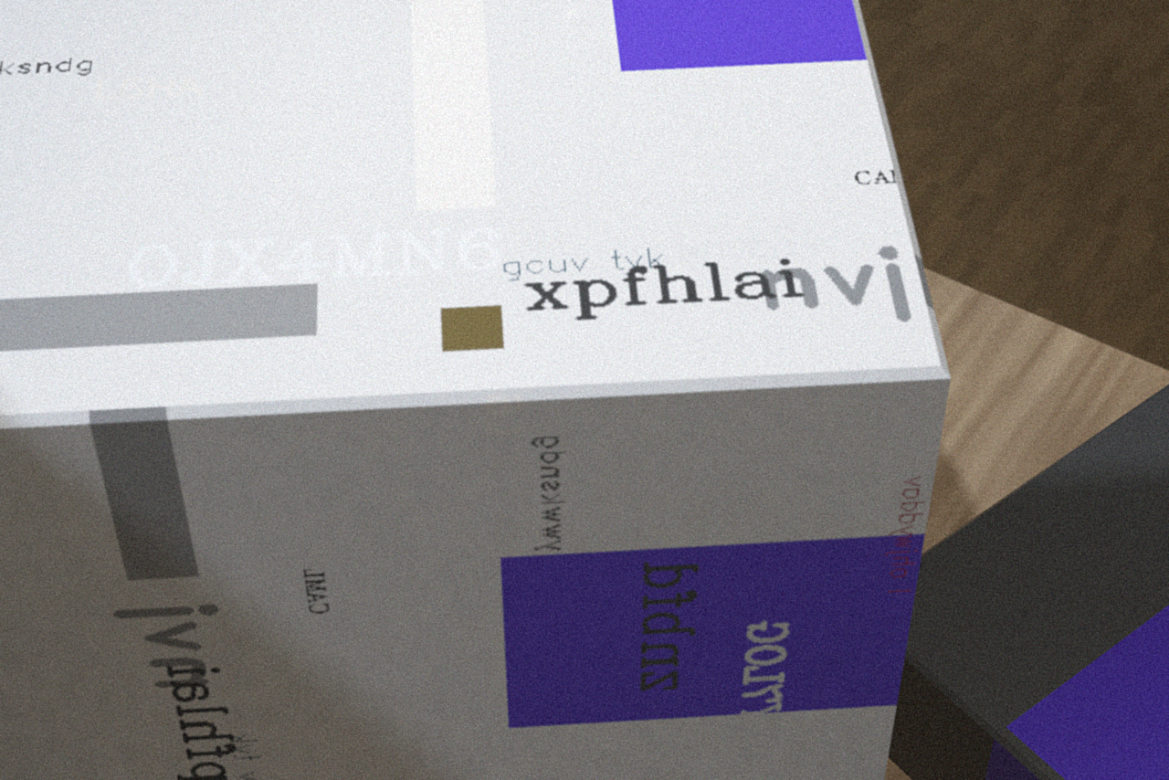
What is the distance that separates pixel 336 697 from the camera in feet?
0.721

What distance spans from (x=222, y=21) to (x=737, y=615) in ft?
0.253

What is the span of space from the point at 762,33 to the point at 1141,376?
21.4 centimetres

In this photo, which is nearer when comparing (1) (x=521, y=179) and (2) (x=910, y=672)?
(1) (x=521, y=179)

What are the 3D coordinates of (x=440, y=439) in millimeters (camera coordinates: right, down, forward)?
(-12, 4, 194)

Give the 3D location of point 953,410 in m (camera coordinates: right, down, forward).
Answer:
(0.067, 0.004, 0.412)

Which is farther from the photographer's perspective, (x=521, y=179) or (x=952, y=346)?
(x=952, y=346)

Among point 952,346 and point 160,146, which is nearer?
point 160,146

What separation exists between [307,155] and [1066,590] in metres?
0.177

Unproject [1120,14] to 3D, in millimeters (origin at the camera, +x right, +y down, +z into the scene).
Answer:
(460, -323, 1957)

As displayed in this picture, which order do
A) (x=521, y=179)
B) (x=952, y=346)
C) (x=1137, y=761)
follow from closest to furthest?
(x=521, y=179) < (x=1137, y=761) < (x=952, y=346)

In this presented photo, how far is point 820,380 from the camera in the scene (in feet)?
0.630

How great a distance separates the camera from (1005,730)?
1.086ft

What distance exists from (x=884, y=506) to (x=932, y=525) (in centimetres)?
19.2

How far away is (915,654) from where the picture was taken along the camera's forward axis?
34.0cm

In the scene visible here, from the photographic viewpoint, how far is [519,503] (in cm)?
20.1

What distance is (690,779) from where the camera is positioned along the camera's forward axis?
235mm

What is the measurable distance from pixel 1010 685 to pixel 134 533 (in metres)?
0.173

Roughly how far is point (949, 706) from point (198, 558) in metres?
0.163

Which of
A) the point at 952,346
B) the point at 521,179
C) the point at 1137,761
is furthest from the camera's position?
the point at 952,346

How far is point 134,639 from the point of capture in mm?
211

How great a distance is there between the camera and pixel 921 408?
19.5 cm

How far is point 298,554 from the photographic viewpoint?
0.204 m
